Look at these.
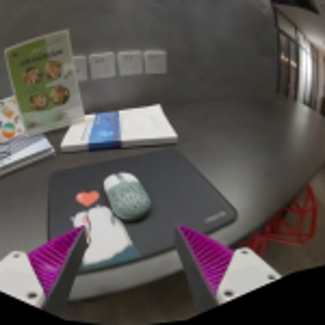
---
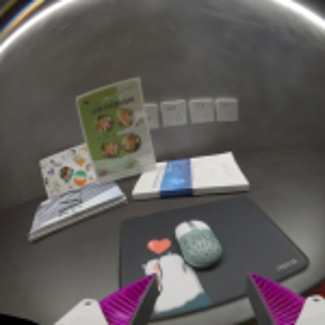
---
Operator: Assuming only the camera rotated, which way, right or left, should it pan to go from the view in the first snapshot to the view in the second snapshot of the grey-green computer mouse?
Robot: left
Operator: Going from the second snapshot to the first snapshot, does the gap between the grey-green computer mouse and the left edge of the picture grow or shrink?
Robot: shrink
